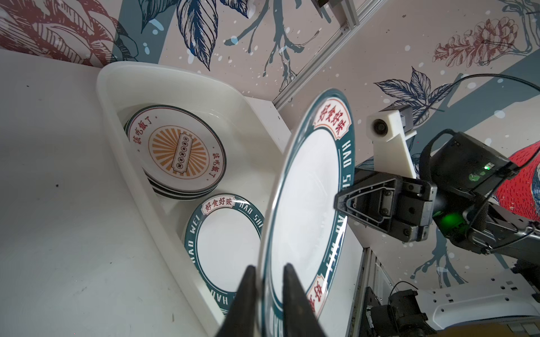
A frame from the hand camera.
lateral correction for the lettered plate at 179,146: 16.7 centimetres left.
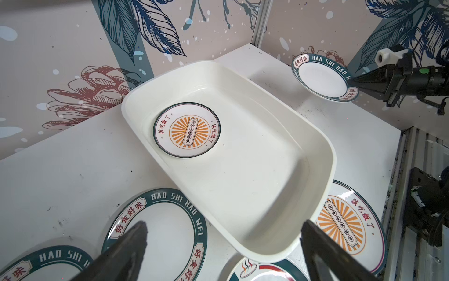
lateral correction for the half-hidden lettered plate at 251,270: 5.4 centimetres right.
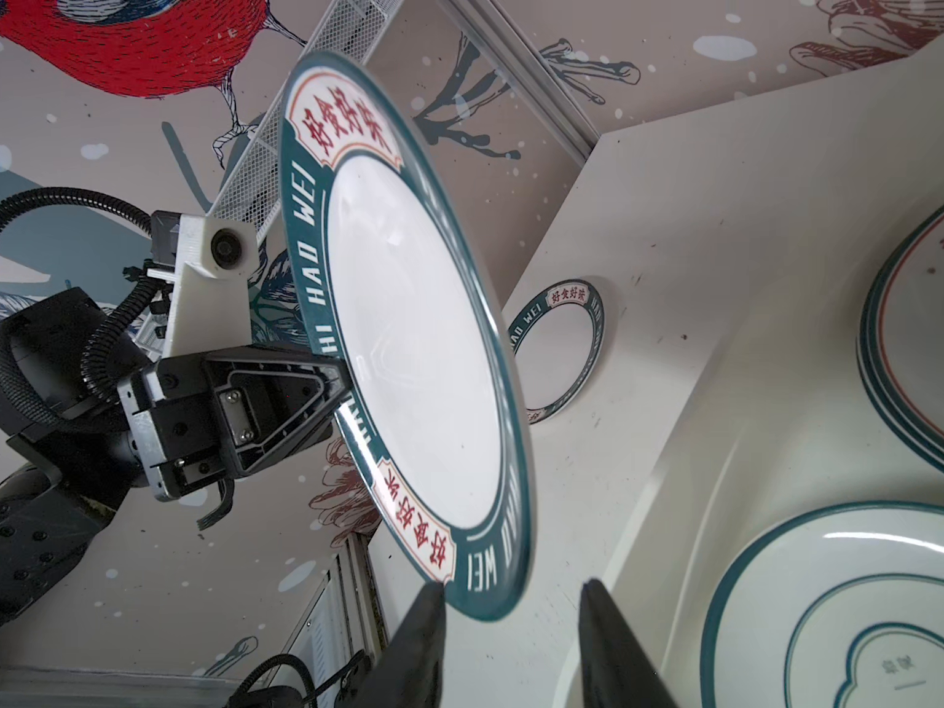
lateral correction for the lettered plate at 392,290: 4.2 centimetres left.
